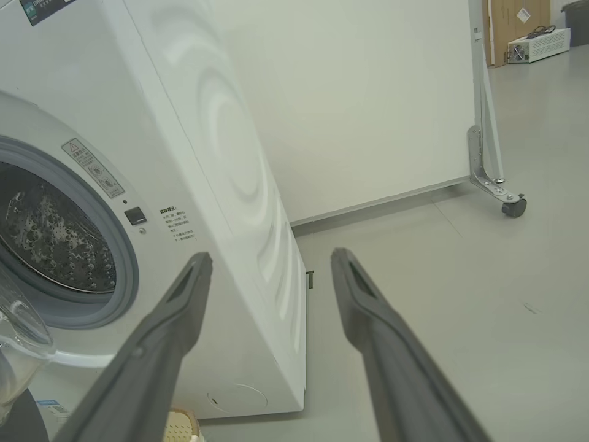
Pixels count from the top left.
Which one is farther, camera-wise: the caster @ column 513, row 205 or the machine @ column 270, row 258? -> the caster
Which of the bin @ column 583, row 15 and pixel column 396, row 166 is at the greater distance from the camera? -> the bin @ column 583, row 15
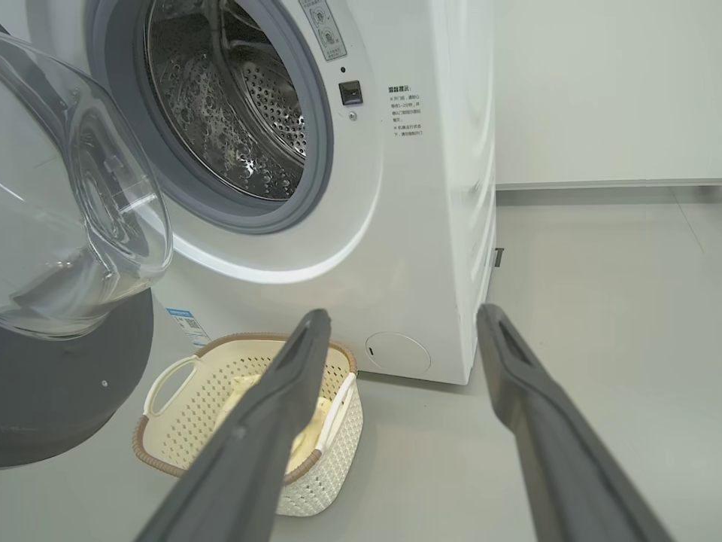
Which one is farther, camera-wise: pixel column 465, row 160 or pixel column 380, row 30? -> pixel column 465, row 160
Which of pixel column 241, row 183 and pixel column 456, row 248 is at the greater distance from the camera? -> pixel column 241, row 183
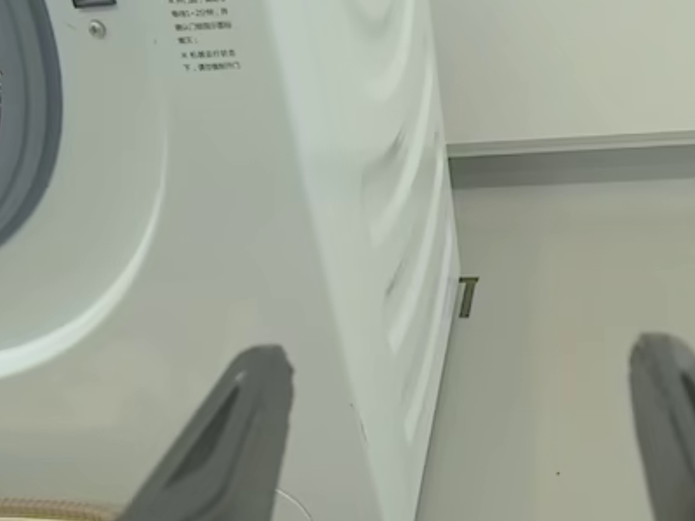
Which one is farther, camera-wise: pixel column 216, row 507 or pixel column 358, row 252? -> pixel column 358, row 252
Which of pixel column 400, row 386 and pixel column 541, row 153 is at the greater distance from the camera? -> pixel column 541, row 153
